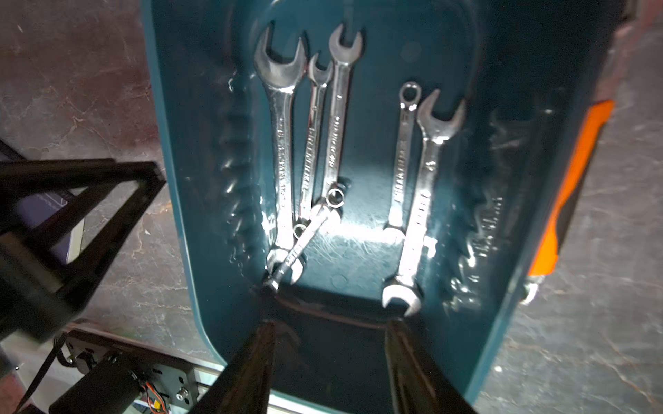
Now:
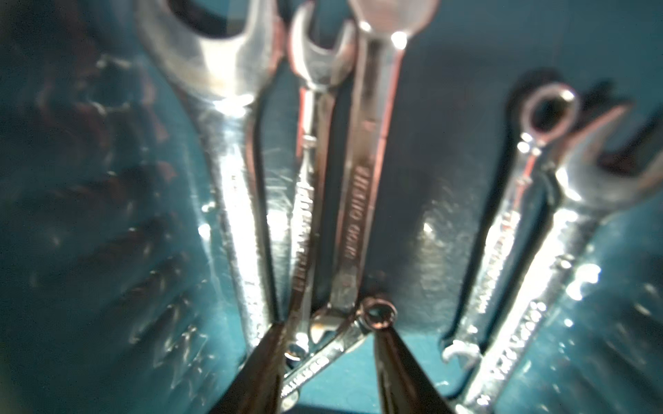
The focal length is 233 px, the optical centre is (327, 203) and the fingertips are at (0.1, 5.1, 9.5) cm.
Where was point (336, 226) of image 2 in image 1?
[325, 149]
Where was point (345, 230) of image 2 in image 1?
[329, 150]
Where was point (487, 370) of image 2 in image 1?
[408, 247]
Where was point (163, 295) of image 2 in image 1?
[241, 178]
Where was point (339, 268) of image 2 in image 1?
[326, 173]
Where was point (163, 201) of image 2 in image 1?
[249, 133]
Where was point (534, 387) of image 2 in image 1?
[435, 259]
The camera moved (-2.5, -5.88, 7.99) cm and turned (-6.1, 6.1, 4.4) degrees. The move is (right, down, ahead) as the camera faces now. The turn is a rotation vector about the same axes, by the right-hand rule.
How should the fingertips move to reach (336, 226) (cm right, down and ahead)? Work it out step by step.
Match in image 1: (325, 149)
Lens distortion: small, but non-square pixels can throw off triangulation
Depth ≈ 7.7 cm
Right of the camera = (x − centre x) × depth / focal length = (336 − 327) × 7.7 / 233 = 0.3 cm
Down from the camera = (y − centre y) × depth / focal length = (226 − 203) × 7.7 / 233 = 0.8 cm
Offset = (right, down, depth) − fingertips = (0.3, 0.8, 7.7) − (0.1, 5.1, 9.5) = (0.2, -4.3, -1.8) cm
Between the fingers? no
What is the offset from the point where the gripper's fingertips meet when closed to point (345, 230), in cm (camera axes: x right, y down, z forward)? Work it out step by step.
Match in image 1: (329, 150)
Lens distortion: small
Without the rotation = (329, 150) rotated by (6.1, -6.1, -4.4) degrees = (299, 124)
Disparity in y = 124 − 230 = -106 px
Pixels from centre = 124 − 203 = -79 px
Depth = (focal length × move down − pixels from centre × move ahead) / disparity = (233 × (-5.88) − (-79) × 7.99) / (-106) = (-1370.04 − (-631.21)) / (-106) = -738.83 / (-106) = 7.0 cm
Right of the camera = (x − centre x) × depth / focal length = (345 − 327) × 7.0 / 233 = 0.5 cm
Down from the camera = (y − centre y) × depth / focal length = (230 − 203) × 7.0 / 233 = 0.8 cm
Offset = (right, down, depth) − fingertips = (0.5, 0.8, 7.0) − (0.1, 5.1, 9.5) = (0.4, -4.3, -2.5) cm
Between the fingers? no
